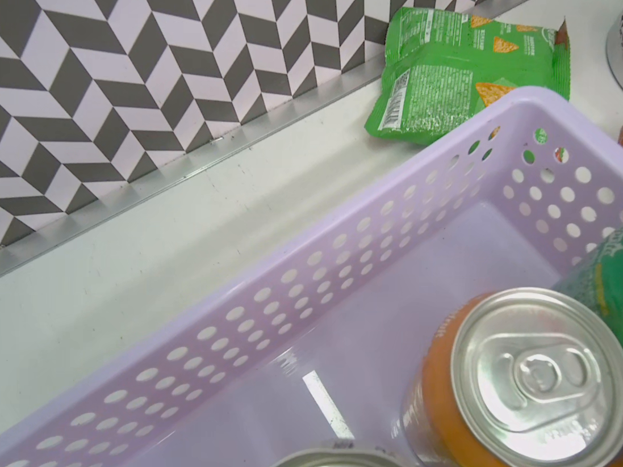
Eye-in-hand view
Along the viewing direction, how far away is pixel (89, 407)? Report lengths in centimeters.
16.1 cm
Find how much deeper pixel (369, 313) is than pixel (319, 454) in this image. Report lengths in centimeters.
15.9 cm
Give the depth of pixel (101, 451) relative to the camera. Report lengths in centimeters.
19.0 cm
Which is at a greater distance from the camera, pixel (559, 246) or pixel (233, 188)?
Pixel (233, 188)
